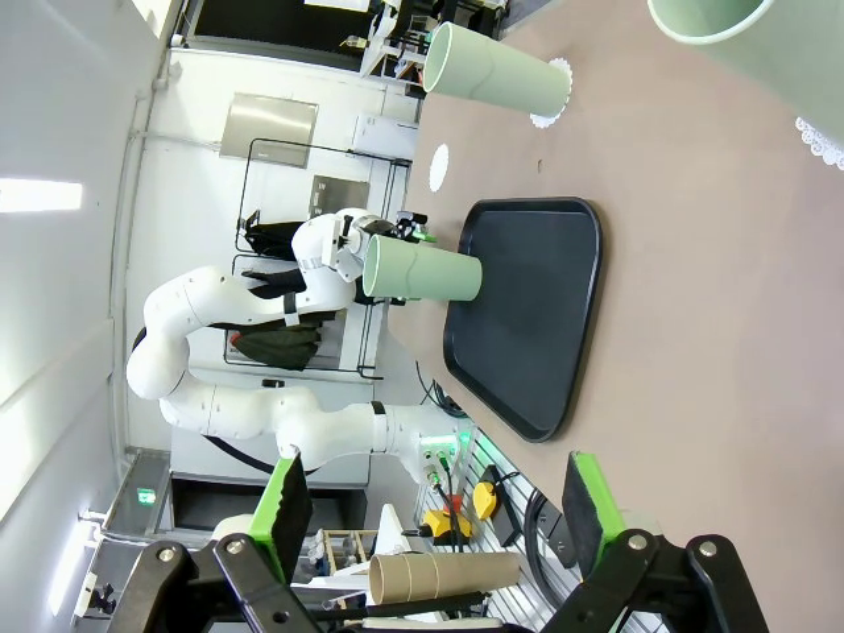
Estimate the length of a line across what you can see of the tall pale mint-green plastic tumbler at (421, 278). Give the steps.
Real span: about 7.3 cm
Opposite edges: (420, 298), (424, 245)
Span in pixels = sqrt((424 - 420)^2 + (298 - 245)^2) = 53 px
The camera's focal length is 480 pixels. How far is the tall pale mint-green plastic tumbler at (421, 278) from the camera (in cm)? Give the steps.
Depth = focal length * real span / span in pixels = 480 * 7.3 / 53 = 66.1 cm
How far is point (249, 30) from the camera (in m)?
3.62
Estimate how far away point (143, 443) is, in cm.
447.9
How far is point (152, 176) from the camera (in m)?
3.71
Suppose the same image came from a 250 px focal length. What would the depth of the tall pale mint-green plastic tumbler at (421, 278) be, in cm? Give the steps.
Depth = focal length * real span / span in pixels = 250 * 7.3 / 53 = 34.4 cm
